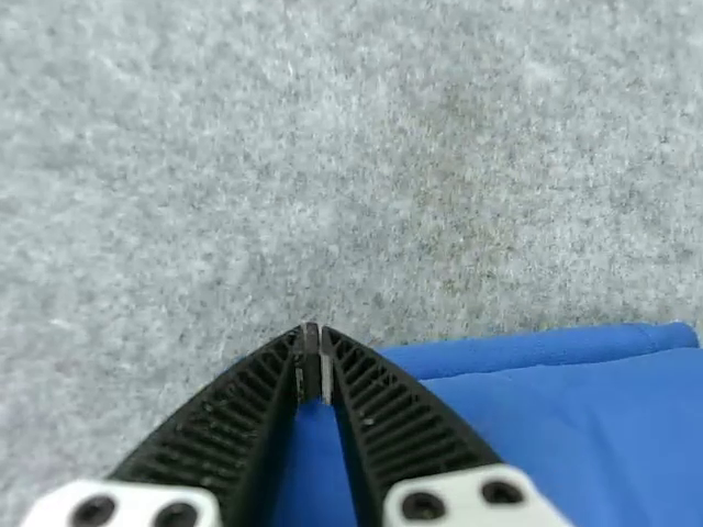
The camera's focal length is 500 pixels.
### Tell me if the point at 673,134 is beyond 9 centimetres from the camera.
Yes.

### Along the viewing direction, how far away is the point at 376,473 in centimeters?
8.2 centimetres.

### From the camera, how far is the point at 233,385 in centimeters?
10.5 centimetres.

